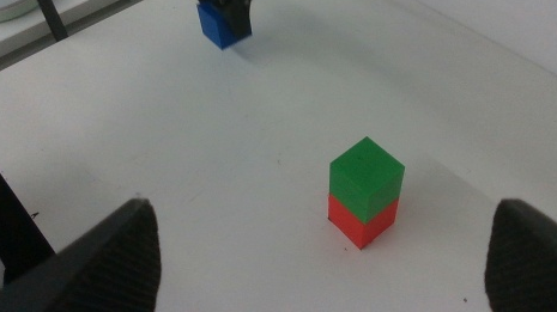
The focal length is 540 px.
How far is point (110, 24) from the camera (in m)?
0.800
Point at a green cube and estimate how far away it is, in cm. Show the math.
Position in the image: (364, 170)
Opposite edges: (340, 156), (391, 201)
Size in the image = sqrt((391 - 340)^2 + (201 - 156)^2) = 68 px
Actual size ≈ 6.6 cm
Distance from the camera = focal length * actual size / size in the image = 540 * 6.6 / 68 = 52.4 cm
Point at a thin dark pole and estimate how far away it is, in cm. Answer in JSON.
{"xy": [61, 32], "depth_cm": 76.2}
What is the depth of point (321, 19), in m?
0.791
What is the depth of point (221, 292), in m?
0.529
